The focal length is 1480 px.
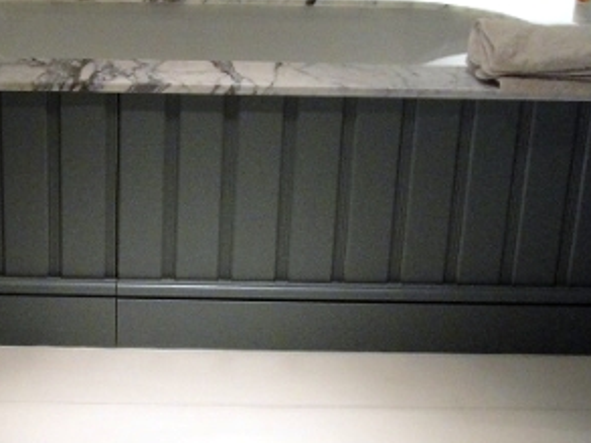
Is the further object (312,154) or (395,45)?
(395,45)

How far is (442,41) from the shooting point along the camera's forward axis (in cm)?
355

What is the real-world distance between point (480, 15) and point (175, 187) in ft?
3.29

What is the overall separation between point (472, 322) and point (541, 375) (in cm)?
17

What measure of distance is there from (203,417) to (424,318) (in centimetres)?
53

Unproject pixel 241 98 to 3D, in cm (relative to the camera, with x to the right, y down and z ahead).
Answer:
(-10, -23, 279)

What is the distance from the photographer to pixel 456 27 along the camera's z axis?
3528 millimetres

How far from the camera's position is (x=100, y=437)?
262 cm

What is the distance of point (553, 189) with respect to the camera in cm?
292

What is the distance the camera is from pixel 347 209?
289cm

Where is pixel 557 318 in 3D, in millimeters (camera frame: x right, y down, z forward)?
(516, 193, 3016)

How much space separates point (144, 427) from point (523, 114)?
0.92 m

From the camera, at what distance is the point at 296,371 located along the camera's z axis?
290 cm

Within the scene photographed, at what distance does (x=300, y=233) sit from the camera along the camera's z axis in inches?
114

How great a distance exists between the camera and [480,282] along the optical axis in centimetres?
298

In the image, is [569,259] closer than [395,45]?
Yes

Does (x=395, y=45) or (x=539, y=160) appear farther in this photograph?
(x=395, y=45)

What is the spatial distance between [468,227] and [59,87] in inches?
32.9

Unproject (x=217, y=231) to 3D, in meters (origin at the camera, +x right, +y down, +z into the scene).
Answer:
(-0.15, 0.02, 2.89)

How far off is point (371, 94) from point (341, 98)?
57 millimetres

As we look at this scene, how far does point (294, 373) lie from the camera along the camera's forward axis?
2894mm
